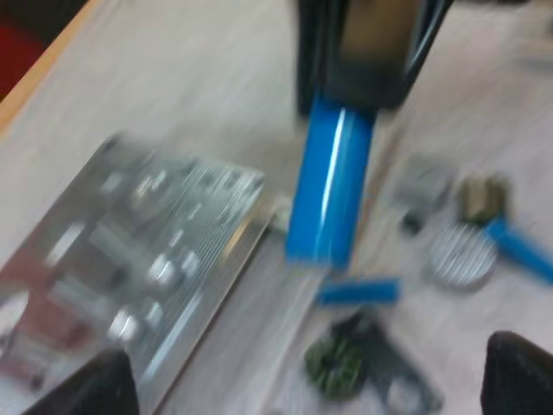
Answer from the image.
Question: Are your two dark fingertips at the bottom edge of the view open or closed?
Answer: Open, spread apart

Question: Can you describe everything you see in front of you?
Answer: The view is blurry and shows a pale work surface with a shiny metal plate, dotted with raised bumps and fine lines, on the left. A bright blue cylinder hangs below a black holder near the top, and small blue, silver, brass-coloured and dark green parts are scattered on the right. Two dark rounded fingertips show at the bottom corners.

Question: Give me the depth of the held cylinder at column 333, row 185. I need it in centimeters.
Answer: about 13.3 cm

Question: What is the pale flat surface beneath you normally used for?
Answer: Supporting things being worked on

